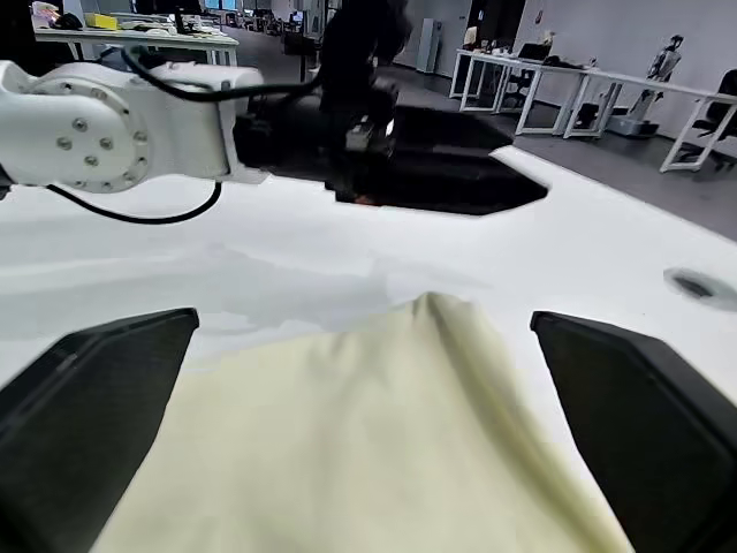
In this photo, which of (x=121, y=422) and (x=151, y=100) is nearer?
(x=121, y=422)

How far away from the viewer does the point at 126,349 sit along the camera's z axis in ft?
0.23

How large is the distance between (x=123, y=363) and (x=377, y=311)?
152mm

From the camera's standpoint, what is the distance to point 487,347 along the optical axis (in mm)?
191

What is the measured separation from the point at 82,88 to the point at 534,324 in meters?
0.22

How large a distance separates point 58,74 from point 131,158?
0.05 meters

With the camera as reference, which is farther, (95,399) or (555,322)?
(555,322)

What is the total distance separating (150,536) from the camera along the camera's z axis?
0.11 meters

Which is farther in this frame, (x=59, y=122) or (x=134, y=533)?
(x=59, y=122)

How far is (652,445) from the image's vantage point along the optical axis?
0.191 ft

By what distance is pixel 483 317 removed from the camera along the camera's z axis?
0.21 m

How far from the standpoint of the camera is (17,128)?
0.517ft

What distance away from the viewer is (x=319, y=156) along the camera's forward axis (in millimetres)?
177

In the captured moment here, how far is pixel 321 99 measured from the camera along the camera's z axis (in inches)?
6.66

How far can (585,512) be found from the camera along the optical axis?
0.13 meters

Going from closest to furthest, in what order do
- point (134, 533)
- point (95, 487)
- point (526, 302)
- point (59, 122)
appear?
point (95, 487) < point (134, 533) < point (59, 122) < point (526, 302)

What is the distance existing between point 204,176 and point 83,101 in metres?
0.06

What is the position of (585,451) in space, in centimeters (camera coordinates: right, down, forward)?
(4.8, 3.4, 7.7)

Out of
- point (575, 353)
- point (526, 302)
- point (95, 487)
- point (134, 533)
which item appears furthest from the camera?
point (526, 302)

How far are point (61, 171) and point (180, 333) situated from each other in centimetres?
15.1

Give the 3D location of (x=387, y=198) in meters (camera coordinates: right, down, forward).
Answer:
(0.011, -0.051, 0.183)

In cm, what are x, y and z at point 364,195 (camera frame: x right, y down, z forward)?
(-0.2, -5.4, 18.6)

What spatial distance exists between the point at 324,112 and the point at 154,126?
87 mm
